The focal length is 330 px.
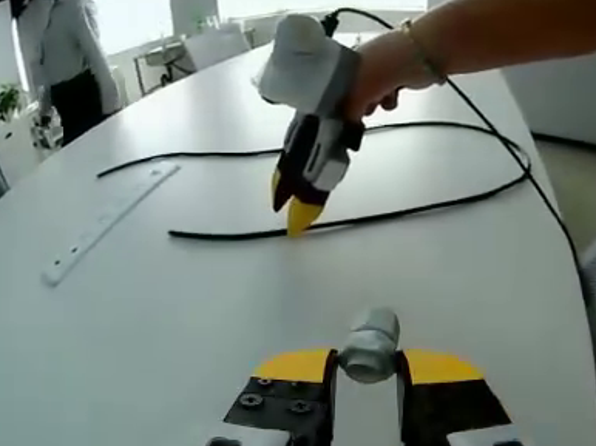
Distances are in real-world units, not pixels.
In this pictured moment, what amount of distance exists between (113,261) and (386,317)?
1.180 ft

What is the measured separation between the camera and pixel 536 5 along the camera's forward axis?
0.451ft

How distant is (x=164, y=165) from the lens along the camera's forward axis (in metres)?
0.55

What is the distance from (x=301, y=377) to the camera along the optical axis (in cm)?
9.3

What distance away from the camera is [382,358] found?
106 millimetres

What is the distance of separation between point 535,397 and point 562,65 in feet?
8.07

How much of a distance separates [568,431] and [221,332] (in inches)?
11.27

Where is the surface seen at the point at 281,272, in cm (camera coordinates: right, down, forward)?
(-1.6, 4.7, 31.3)

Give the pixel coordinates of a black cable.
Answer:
[406,212]

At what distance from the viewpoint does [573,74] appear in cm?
150.7

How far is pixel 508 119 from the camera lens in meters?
0.53

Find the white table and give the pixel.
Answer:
(99,357)

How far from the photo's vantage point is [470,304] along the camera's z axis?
0.802 feet

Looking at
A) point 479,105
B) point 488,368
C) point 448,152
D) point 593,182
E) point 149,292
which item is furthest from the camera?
point 593,182

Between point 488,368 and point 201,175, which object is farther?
point 201,175

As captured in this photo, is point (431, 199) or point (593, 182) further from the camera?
point (593, 182)

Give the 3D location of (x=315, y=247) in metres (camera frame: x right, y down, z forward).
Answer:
(0.018, 0.025, 0.334)

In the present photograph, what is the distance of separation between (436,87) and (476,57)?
610 mm

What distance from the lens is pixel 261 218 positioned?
386mm

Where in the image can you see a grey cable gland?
(368, 344)
